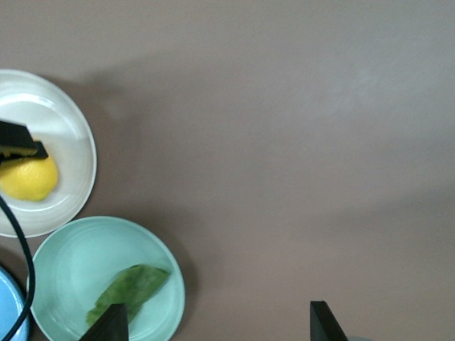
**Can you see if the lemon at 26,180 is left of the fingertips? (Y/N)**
Y

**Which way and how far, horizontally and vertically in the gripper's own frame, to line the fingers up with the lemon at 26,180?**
Shift 8.9in left and 2.1in up.

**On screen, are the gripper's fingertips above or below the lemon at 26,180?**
The gripper's fingertips appear below the lemon at 26,180 in the picture.

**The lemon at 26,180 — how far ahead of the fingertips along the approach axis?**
Estimated 7.5in.

